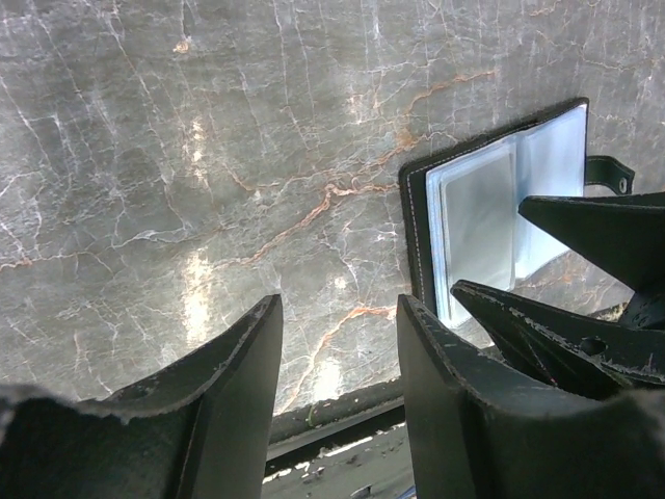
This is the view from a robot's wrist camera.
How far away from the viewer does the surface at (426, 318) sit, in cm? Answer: 11.9 centimeters
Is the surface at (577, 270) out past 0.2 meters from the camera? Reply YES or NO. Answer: YES
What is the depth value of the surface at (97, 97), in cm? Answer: 14.0 centimeters
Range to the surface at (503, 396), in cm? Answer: 6.9 centimeters
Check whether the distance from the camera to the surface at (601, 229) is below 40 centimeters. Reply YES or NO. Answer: YES
